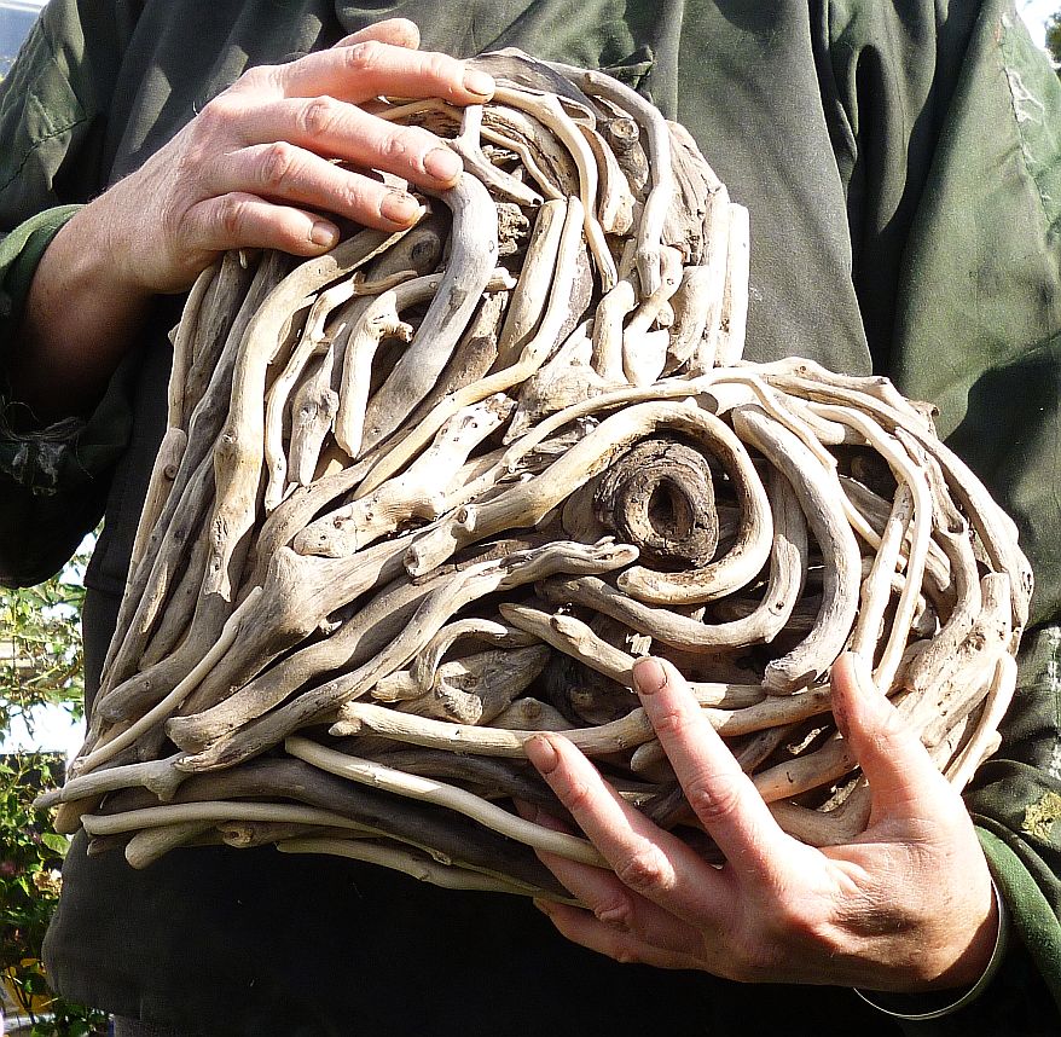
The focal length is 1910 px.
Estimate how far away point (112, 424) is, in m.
0.894
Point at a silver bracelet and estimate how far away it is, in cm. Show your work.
Position in the image: (970, 991)
Edges: (894, 1018), (1009, 927)
Size in the image = √((1009 - 894)² + (1018 - 927)²) = 147 px
Real size ≈ 5.8 cm
Depth = focal length × real size / size in the image = 1910 × 5.8 / 147 = 75.4 cm
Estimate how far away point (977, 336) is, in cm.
88.4
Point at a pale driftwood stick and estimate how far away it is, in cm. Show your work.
Position in the image: (242, 456)
Edges: (155, 699), (365, 231)
Size in the image = √((365 - 155)² + (699 - 231)²) = 513 px
Real size ≈ 18.4 cm
Depth = focal length × real size / size in the image = 1910 × 18.4 / 513 = 68.5 cm
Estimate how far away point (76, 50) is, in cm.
96.6
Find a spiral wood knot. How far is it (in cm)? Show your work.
Position in the image: (661, 503)
Edges: (626, 451), (702, 565)
Size in the image = √((702 - 626)² + (565 - 451)²) = 137 px
Real size ≈ 4.8 cm
Depth = focal length × real size / size in the image = 1910 × 4.8 / 137 = 66.9 cm
